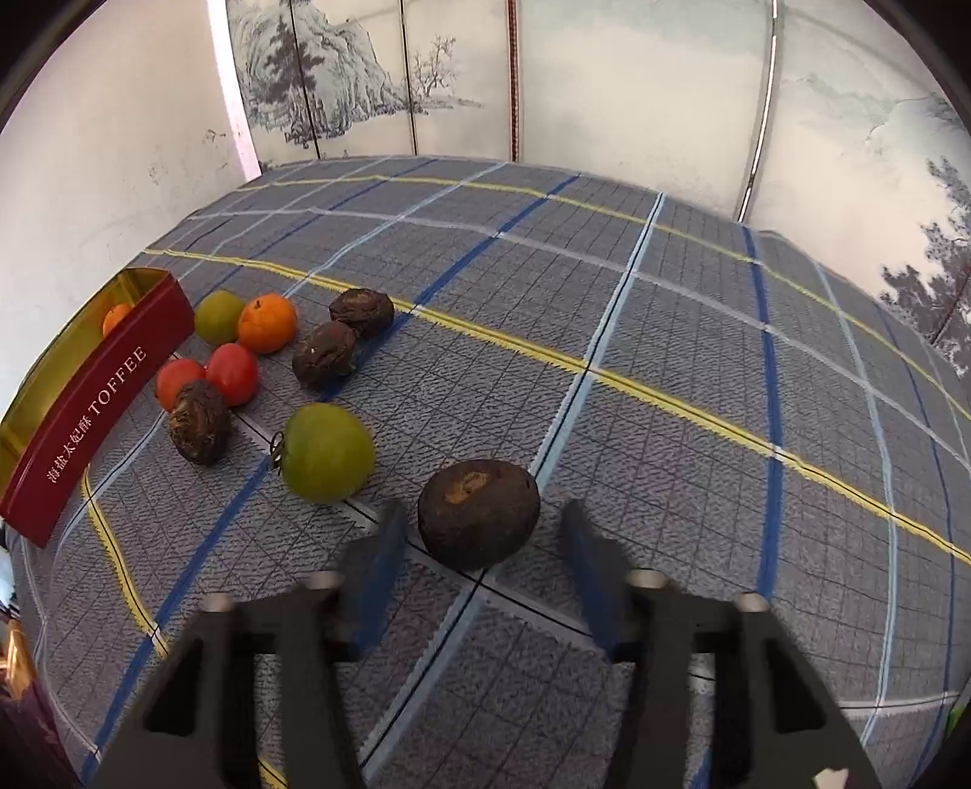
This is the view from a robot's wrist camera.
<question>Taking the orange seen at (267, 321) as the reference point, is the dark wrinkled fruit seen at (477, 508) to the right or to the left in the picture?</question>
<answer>right</answer>
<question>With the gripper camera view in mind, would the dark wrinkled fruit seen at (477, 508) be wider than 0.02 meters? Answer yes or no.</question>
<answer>yes</answer>
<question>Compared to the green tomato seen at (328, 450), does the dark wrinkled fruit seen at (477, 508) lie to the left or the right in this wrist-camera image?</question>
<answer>right</answer>
